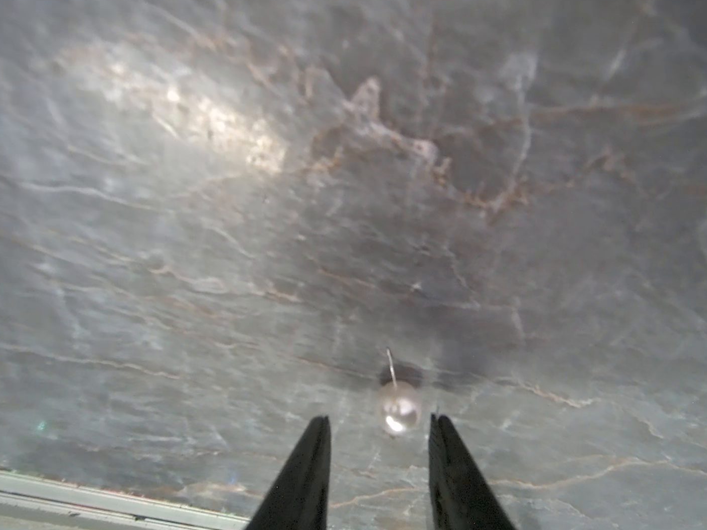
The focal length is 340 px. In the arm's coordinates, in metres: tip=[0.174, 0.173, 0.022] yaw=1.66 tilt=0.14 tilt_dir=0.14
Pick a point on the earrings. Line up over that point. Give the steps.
Earrings: at (398, 406)
Where the gripper would land: (378, 396)
Gap right in the image ≈ 0.006 m
Gap up in the image ≈ -0.001 m
Image right, in the arm's axes = (cos(yaw), sin(yaw)) = (cos(1.66), sin(1.66)) = (-0.089, 0.996)
Image up, in the arm's axes = (-sin(yaw), cos(yaw)) = (-0.996, -0.089)
Move = gap right × image right + gap up × image up = 0.006 × (-0.089, 0.996) + (-0.001) × (-0.996, -0.089) = (0.000, 0.006) m
Goal = tip + move = (0.174, 0.173) + (0.000, 0.006) = (0.174, 0.179) m
Length of the move = √(0.000² + 0.006²) = 0.006 m
Already lined up (within 0.02 m)? 0.006 < 0.02, so yes
